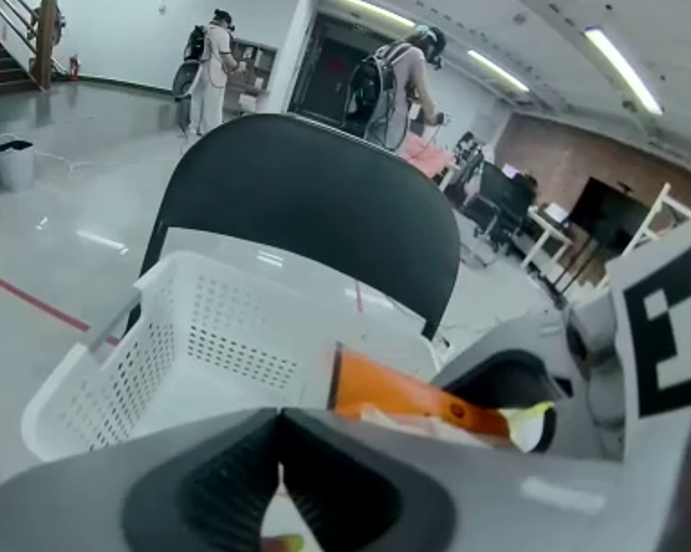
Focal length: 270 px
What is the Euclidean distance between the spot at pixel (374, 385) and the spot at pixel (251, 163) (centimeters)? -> 31 centimeters.
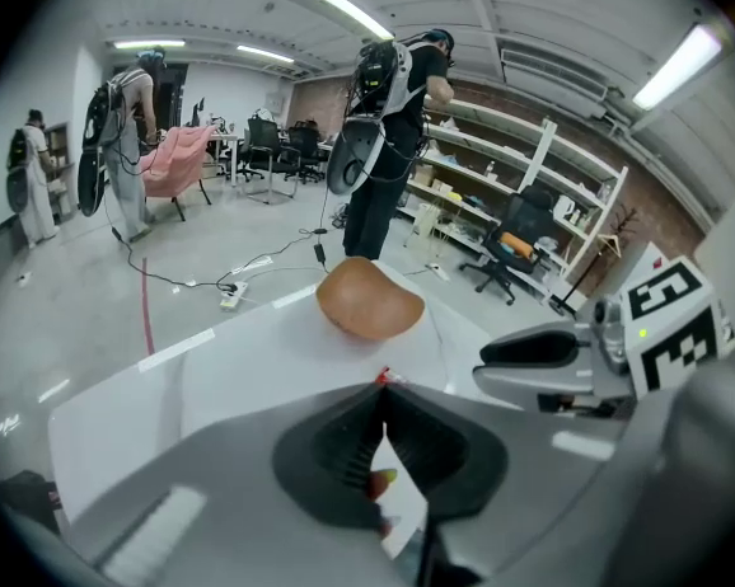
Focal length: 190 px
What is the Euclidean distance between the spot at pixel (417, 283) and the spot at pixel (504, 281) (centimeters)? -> 113 centimeters.
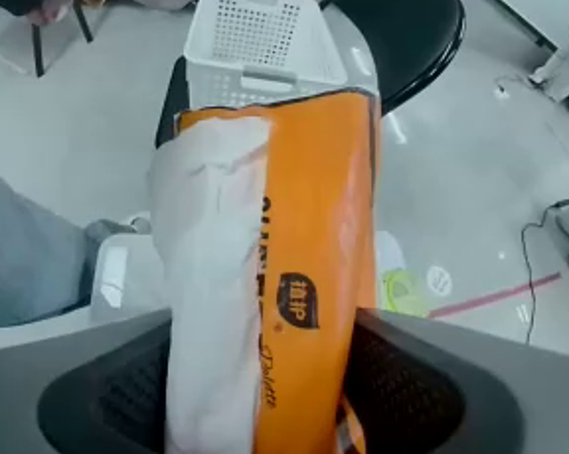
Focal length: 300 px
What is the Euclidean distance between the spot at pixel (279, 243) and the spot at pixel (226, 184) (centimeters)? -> 2 centimeters.
